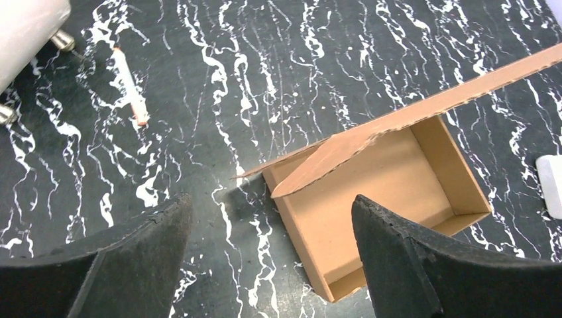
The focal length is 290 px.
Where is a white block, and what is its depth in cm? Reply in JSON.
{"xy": [549, 162], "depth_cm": 47.1}
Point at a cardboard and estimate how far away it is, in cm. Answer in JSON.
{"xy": [393, 160], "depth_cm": 44.8}
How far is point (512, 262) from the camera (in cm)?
6.1
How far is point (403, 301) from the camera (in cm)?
8.8
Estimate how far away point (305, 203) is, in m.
0.409
